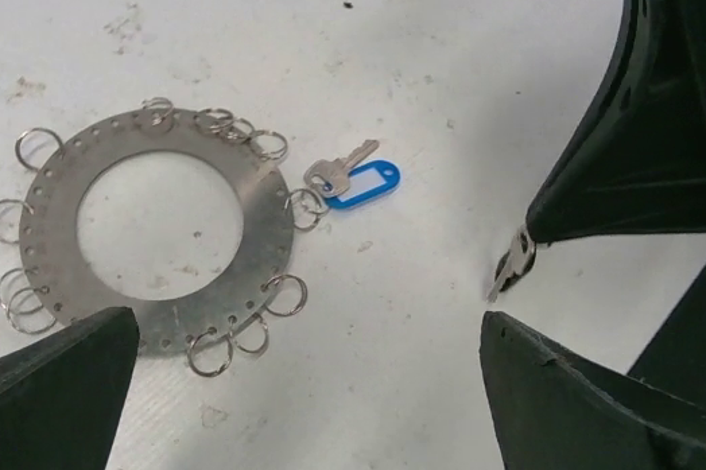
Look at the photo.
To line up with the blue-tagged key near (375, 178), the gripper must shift right.
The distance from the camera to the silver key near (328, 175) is 0.336 m.
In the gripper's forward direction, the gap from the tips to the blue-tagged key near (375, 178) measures 0.169 m.
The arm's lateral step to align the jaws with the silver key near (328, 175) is 0.004 m right.
